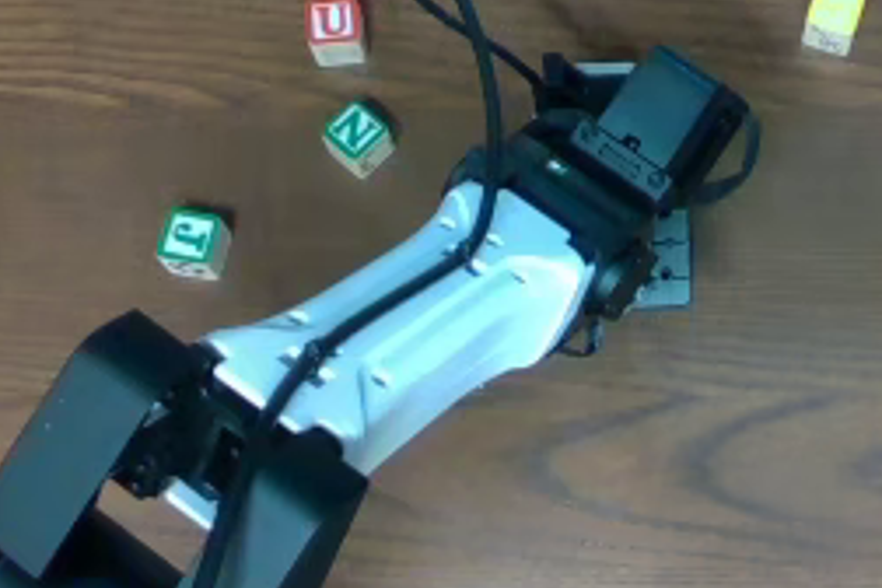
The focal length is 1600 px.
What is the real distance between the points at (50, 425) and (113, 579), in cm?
5.0
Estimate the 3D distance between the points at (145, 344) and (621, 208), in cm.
23.2
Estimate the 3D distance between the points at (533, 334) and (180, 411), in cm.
15.8
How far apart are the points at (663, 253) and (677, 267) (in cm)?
1.0
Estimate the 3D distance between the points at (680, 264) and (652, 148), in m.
0.136
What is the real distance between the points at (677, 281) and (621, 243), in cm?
19.2
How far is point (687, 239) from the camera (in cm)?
81.8
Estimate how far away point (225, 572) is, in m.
0.445
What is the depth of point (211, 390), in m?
0.473
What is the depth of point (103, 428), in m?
0.456
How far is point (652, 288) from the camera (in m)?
0.818
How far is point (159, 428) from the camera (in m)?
0.489
